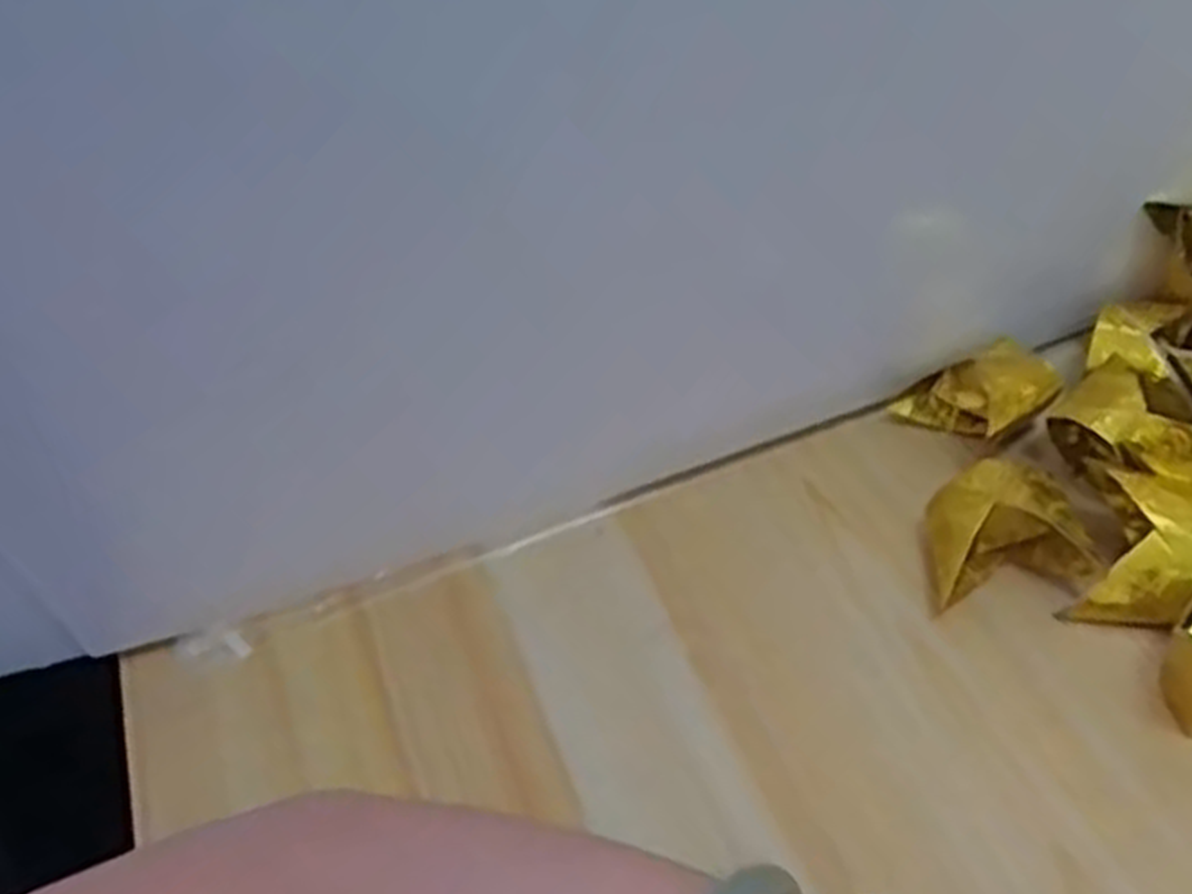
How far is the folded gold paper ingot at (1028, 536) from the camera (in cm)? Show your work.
Edge pixels: (927, 576), (1101, 546)
True span ≈ 6.2 cm
Span in pixels = √((1101 − 927)² + (576 − 546)²) = 177 px
Focal length ≈ 1160 px
Distance = focal length × true span / span in pixels = 1160 × 6.2 / 177 = 40.6 cm
